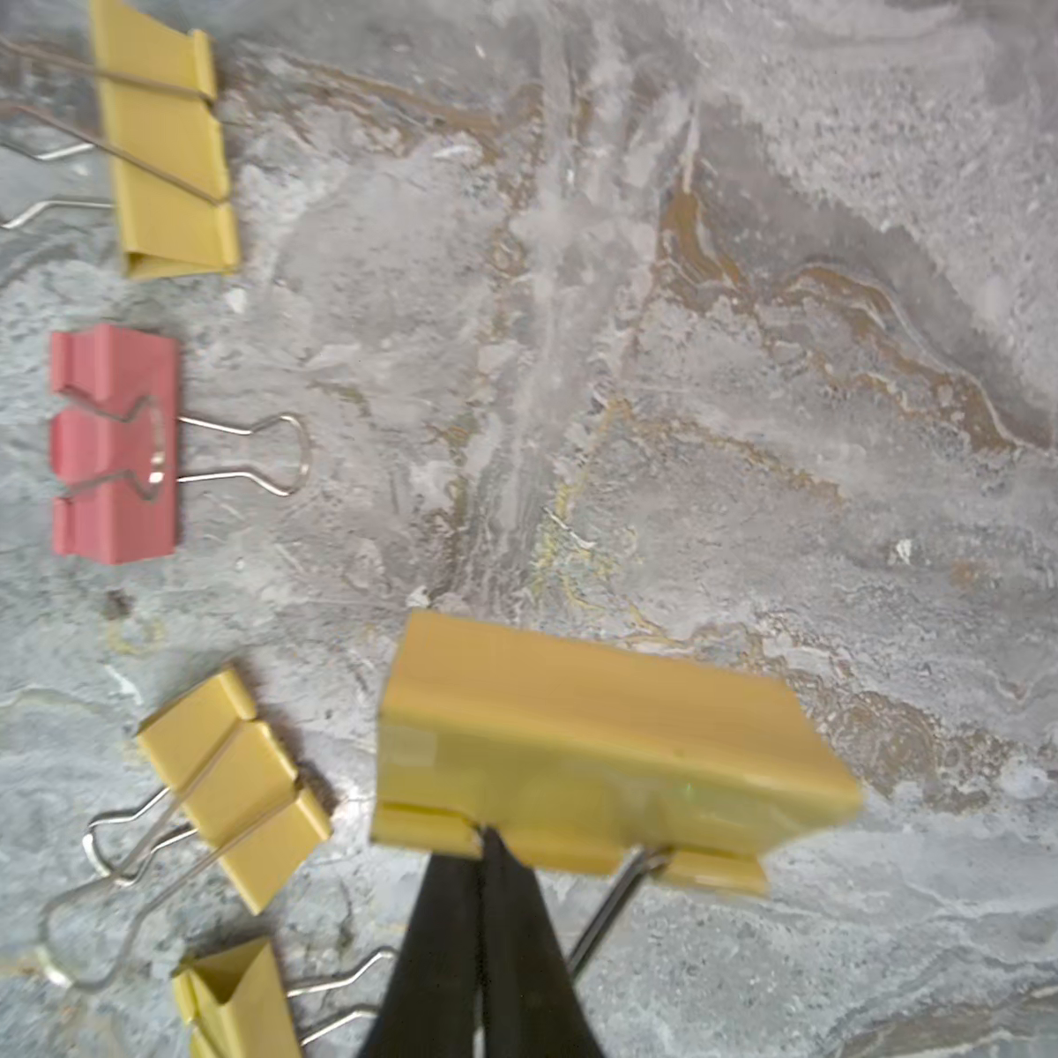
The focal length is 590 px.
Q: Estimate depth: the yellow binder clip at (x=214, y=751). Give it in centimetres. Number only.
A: 14.8
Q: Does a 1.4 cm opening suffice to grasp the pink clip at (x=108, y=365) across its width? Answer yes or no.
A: No.
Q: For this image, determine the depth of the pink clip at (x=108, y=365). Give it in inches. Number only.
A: 5.2
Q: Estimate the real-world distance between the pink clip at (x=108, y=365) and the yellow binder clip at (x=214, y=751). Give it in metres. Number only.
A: 0.089
